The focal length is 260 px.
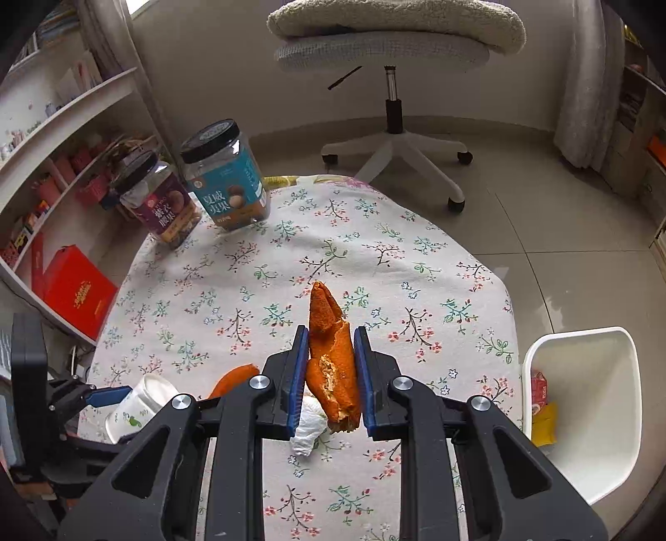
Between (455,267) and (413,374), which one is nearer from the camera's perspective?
(413,374)

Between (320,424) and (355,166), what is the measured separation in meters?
0.91

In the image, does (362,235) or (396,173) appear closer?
(362,235)

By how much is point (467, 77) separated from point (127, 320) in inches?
55.60

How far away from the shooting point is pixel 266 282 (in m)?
0.32

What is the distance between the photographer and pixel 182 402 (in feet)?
0.21

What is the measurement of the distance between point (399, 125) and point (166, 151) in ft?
3.69

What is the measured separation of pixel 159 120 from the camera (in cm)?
89.1

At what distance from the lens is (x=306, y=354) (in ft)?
0.34

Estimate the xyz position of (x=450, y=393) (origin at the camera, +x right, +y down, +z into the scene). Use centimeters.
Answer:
(10.8, 11.2, 20.1)

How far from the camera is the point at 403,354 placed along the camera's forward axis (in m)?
0.23

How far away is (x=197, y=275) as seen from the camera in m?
0.35

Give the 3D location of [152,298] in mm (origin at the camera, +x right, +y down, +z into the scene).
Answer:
(-297, 43, 345)

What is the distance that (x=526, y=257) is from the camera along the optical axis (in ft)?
1.84

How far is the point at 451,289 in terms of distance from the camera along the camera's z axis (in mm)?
265

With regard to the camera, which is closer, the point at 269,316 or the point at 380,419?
the point at 380,419

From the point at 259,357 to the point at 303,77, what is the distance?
1129 millimetres
